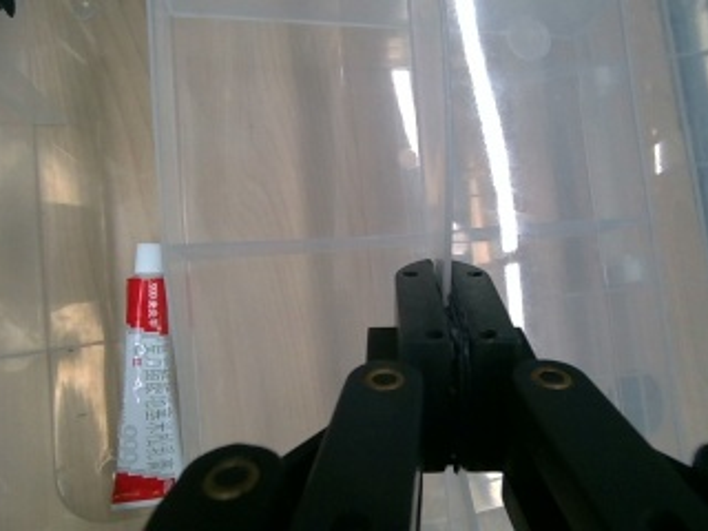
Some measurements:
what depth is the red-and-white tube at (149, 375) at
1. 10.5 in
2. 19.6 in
1
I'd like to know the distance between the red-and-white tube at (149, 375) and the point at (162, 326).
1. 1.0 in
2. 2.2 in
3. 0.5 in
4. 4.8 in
1
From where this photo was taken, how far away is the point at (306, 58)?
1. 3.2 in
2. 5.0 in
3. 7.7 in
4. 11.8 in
4
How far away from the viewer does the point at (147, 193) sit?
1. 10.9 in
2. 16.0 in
1
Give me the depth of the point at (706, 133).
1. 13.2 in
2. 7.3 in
1
